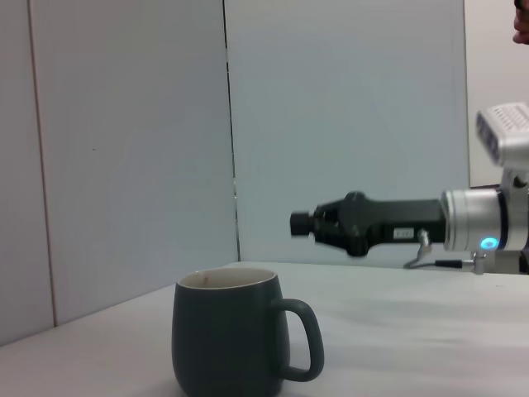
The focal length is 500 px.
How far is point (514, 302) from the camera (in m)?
0.566
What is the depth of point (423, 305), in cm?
57.6
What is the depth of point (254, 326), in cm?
36.0
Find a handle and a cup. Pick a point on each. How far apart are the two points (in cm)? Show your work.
Handle: at (293, 374), depth ≈ 36.2 cm
Cup: at (230, 330), depth ≈ 35.6 cm
Offset in the image plane ≈ 5.5 cm
Depth offset = 36.2 − 35.6 = 0.6 cm
Total distance = √(offset in the image plane² + depth offset²) = √(5.5² + 0.6²) = 5.5 cm
